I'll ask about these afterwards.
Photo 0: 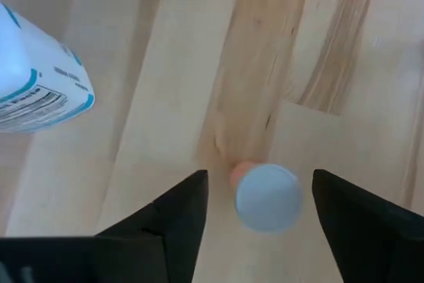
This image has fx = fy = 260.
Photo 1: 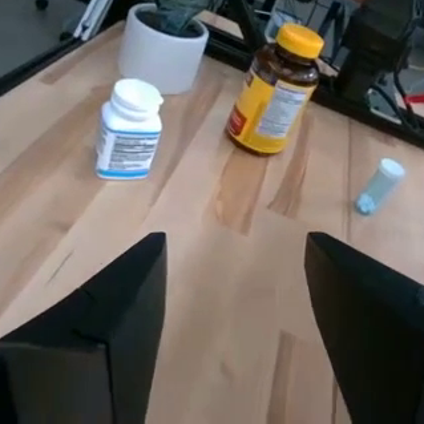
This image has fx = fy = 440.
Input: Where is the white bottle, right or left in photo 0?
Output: Left.
